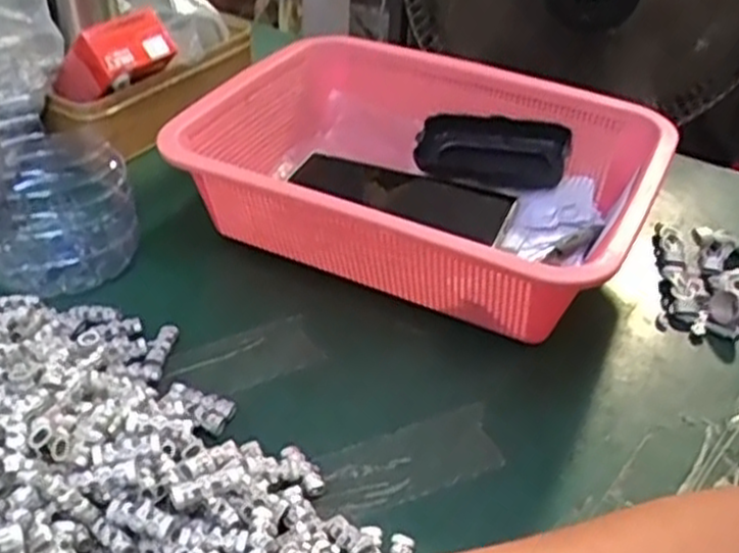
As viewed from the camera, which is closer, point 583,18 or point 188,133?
point 188,133

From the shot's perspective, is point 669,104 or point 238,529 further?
point 669,104

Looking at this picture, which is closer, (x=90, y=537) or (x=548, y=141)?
(x=90, y=537)

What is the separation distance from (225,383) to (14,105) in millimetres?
268

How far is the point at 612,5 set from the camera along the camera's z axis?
732mm

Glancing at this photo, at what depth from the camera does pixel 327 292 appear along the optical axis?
0.52 metres

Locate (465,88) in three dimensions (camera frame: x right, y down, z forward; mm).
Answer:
(75, -146, 611)

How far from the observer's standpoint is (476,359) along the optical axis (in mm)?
468

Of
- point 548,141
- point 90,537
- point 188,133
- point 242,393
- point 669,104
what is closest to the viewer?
point 90,537

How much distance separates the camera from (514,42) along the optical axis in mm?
972

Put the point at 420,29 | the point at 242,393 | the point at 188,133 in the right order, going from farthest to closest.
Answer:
the point at 420,29
the point at 188,133
the point at 242,393

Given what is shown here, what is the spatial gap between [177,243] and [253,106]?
11.4 centimetres

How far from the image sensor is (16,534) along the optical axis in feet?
1.02

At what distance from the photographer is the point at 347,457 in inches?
16.33

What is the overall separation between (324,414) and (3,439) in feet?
0.54

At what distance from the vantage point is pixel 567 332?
490 millimetres

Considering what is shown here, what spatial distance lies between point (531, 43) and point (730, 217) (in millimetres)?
410

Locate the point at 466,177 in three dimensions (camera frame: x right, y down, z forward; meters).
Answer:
(0.070, -0.072, 0.568)

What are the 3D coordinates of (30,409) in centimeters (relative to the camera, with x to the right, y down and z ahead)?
(-15.4, 6.0, 35.9)

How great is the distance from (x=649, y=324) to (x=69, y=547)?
0.36 meters

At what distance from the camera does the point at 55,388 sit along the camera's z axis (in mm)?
391

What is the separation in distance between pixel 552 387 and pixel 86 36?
406mm

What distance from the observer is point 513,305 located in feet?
1.46
